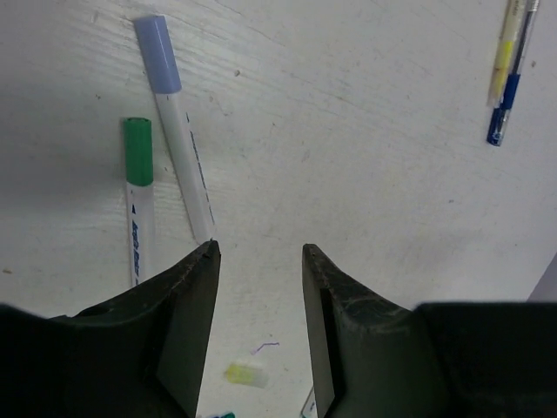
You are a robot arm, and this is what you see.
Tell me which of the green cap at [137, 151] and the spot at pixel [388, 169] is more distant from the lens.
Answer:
the spot at pixel [388, 169]
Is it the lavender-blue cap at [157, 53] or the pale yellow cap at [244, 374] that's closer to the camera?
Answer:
the lavender-blue cap
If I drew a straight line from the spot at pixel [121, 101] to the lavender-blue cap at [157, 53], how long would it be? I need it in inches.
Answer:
1.1in
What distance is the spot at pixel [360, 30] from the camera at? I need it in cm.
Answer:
20.0cm
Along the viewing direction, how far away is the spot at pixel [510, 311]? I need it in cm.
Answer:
3.4cm
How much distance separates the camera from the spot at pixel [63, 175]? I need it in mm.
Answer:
154mm
